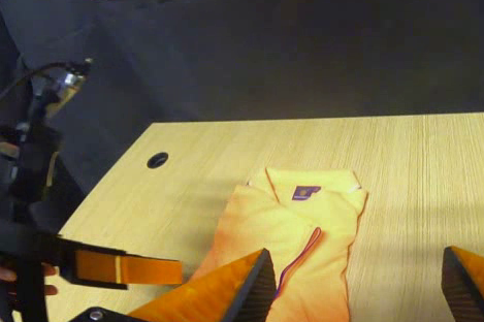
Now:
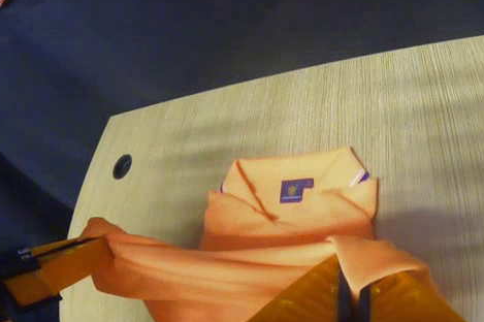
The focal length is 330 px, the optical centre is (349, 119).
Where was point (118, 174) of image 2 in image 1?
[151, 165]
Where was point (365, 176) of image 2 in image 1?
[360, 188]
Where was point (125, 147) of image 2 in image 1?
[163, 147]
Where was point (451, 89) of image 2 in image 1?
[432, 145]
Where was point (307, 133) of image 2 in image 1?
[321, 160]
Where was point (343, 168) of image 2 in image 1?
[344, 182]
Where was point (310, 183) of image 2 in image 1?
[317, 189]
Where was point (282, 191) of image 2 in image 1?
[295, 192]
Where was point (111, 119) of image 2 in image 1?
[154, 124]
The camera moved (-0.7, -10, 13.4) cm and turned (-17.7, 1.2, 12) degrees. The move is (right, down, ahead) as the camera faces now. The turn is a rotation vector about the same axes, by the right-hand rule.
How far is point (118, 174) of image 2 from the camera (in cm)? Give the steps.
In image 1: (151, 165)
Lens distortion: too large to triangulate
Depth ≈ 47.2 cm
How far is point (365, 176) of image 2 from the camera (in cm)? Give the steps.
In image 1: (360, 188)
Lens distortion: too large to triangulate
Depth ≈ 33.7 cm
